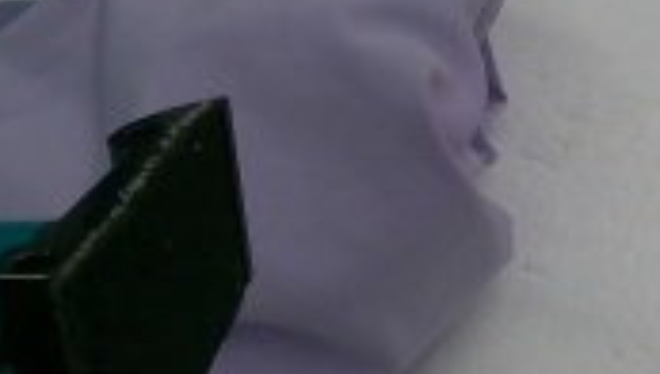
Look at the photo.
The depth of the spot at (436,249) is 6.6 in.
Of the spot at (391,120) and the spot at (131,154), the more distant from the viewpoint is the spot at (391,120).
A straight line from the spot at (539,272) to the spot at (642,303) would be 1.0 in long.
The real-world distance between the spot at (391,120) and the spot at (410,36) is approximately 0.8 in.
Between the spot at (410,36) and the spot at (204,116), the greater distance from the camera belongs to the spot at (410,36).
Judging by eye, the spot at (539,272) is 8.0 in from the camera.
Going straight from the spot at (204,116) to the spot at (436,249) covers 3.1 in.
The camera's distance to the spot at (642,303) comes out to 7.4 in.
